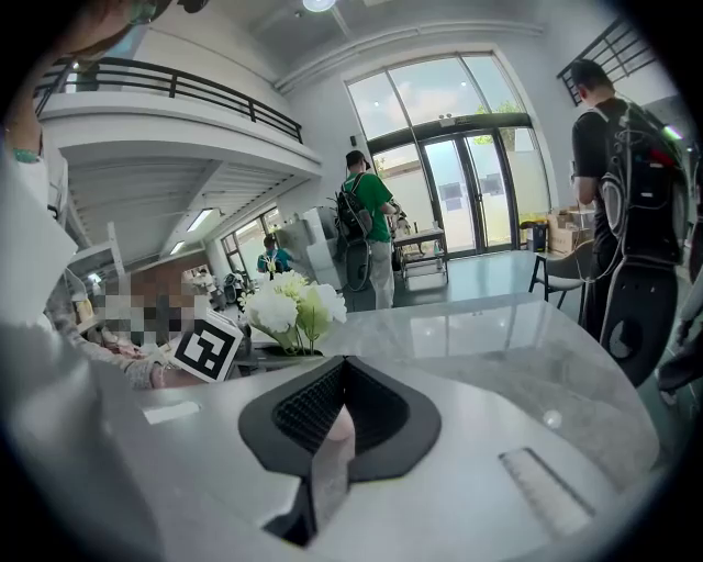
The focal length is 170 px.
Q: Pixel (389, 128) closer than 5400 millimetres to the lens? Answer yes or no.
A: Yes
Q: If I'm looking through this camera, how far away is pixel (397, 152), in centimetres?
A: About 272.5 centimetres
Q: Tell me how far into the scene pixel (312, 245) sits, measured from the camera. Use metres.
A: About 3.125 metres
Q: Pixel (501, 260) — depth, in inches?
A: About 89.7 inches
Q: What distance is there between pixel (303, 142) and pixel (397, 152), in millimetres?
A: About 1972 millimetres
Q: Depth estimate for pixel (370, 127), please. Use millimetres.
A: About 2626 millimetres
